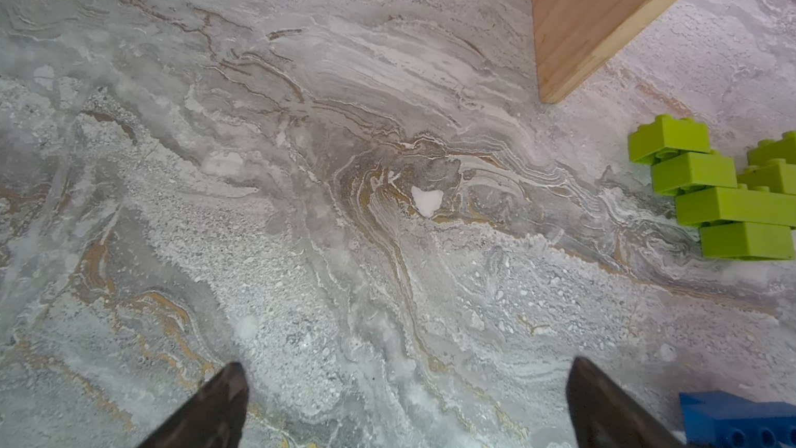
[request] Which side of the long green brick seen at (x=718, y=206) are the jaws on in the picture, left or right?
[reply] left
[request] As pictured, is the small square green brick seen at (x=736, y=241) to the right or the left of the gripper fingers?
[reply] right
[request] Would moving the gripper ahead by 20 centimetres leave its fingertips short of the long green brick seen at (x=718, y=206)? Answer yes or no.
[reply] no
